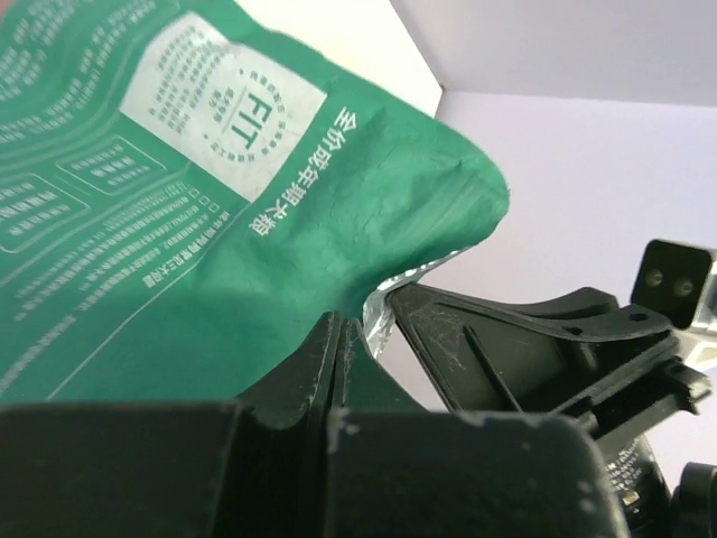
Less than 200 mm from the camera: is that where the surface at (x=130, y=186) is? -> Yes
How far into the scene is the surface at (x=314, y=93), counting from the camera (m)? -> 0.167 m from the camera.
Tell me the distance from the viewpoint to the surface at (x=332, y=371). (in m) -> About 0.094 m.
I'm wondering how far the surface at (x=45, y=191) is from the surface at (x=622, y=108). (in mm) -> The distance is about 906 mm.
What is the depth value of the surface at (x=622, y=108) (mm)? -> Roughly 786 mm from the viewpoint.
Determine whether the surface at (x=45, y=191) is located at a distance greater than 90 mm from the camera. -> Yes
